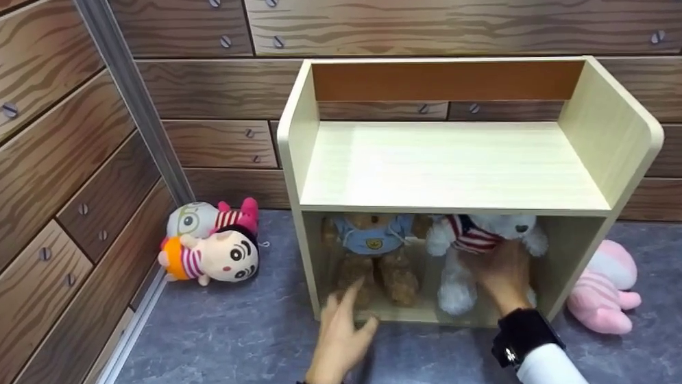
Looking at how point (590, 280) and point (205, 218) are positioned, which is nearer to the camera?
point (590, 280)

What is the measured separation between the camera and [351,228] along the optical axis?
658 millimetres

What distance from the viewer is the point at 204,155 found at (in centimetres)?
83.0

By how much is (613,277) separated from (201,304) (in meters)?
0.755

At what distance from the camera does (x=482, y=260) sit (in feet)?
1.921

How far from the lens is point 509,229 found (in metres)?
0.533

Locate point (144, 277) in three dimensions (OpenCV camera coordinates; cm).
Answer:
(-41.8, 18.3, 80.0)

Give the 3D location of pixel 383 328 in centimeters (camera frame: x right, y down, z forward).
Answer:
(7.5, 24.3, 65.2)

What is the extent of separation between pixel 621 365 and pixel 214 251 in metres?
0.715

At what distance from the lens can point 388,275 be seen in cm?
66.4

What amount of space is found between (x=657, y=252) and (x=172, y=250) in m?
0.960

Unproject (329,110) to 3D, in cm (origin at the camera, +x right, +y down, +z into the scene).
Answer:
(-2.2, -16.0, 73.6)

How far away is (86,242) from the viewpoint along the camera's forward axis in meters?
0.649

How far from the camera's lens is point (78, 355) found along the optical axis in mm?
632

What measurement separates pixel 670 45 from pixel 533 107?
21.1 cm

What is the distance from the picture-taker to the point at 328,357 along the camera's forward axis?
471 mm

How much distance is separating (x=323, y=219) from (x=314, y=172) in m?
0.156

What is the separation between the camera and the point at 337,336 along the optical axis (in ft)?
1.608

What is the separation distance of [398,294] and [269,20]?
513 millimetres
